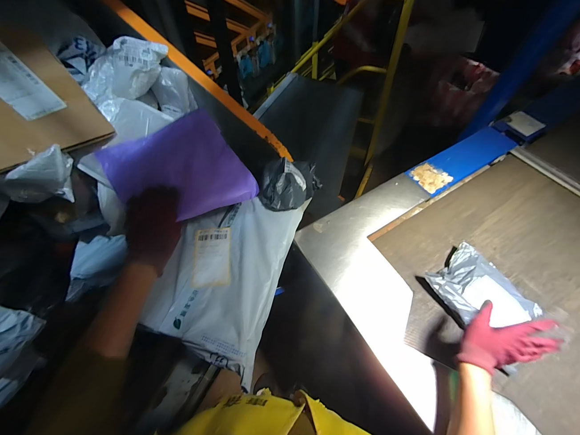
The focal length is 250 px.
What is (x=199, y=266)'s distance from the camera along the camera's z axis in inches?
19.91

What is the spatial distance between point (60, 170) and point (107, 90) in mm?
248

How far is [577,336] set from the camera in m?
0.52

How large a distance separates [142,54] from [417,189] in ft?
2.47

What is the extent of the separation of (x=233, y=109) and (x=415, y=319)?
2.172 ft

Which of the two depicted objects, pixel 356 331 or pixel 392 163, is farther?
pixel 392 163

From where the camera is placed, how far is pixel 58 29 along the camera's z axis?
1.669 ft

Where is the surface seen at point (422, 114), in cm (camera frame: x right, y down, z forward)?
(91.2, -70.7, 171.4)

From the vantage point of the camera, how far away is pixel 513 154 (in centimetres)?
79.9

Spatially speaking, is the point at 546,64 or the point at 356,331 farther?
the point at 546,64

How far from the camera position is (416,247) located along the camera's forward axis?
641 millimetres

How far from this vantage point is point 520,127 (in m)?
0.83

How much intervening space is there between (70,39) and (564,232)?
1240mm

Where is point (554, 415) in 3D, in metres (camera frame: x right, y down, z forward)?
(0.479, 0.358, 0.450)

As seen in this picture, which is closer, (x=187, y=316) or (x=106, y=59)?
(x=187, y=316)

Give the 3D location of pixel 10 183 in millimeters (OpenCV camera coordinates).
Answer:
(-475, -58, 423)

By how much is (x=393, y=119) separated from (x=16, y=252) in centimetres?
187.6

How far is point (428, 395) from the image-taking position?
469mm

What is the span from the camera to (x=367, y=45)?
4.499 feet

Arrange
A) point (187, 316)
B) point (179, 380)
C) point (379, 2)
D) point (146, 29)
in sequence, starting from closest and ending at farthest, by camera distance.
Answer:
point (187, 316), point (179, 380), point (146, 29), point (379, 2)

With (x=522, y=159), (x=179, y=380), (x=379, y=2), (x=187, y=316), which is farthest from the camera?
(x=379, y=2)

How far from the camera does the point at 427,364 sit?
0.49 meters

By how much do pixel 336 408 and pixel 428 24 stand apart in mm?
1801
